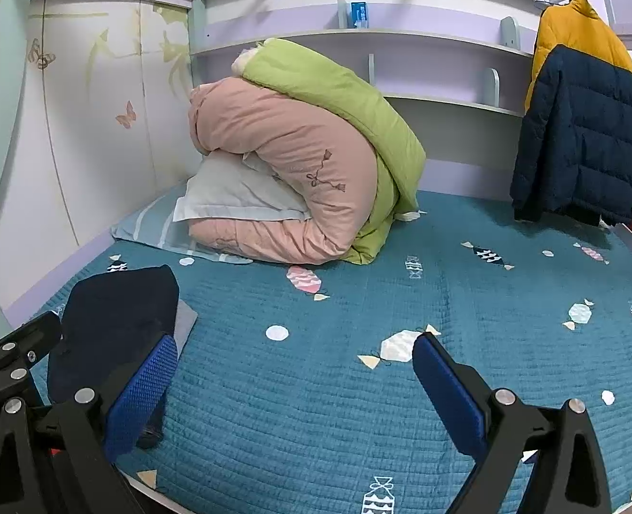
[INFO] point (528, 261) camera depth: 71.8 cm
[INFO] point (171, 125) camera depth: 96.6 cm
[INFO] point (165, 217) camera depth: 88.3 cm
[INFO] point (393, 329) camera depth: 55.4 cm
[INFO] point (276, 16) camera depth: 92.6 cm
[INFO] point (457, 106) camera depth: 99.6 cm
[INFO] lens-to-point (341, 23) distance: 85.9 cm
